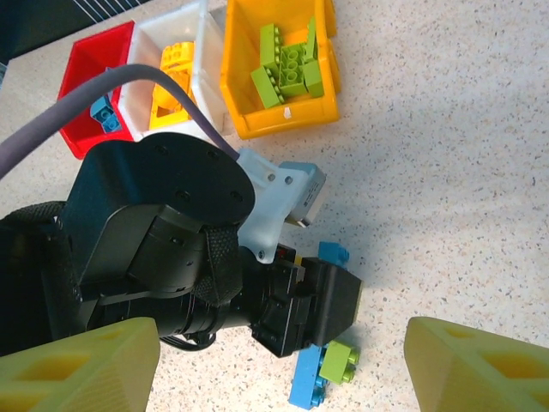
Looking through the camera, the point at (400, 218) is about 0.330m away.
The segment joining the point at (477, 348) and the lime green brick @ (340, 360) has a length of 0.233m.
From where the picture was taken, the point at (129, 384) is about 0.077m away.
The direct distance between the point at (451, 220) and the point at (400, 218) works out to 0.046m.
